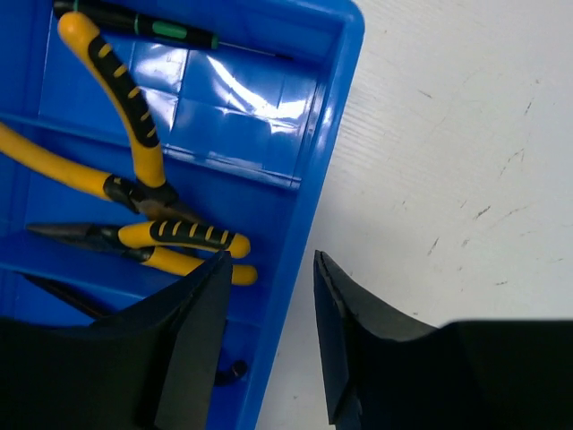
depth to the screwdriver @ (171, 30) - 21.5 centimeters
pixel (18, 90) distance from lens - 21.3 centimeters
pixel (516, 190) distance from lens - 25.8 centimeters
d(the screwdriver @ (171, 30), pixel (516, 190)) - 26.4 centimeters
